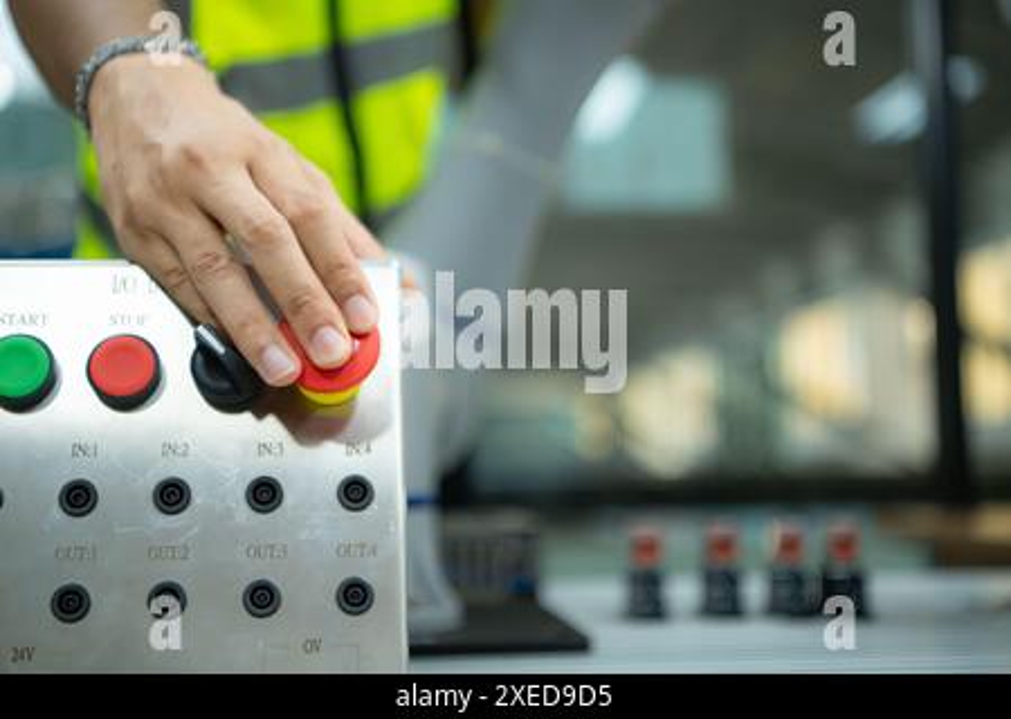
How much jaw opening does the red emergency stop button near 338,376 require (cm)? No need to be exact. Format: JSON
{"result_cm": 4}
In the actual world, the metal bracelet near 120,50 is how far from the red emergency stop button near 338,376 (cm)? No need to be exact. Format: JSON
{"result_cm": 21}
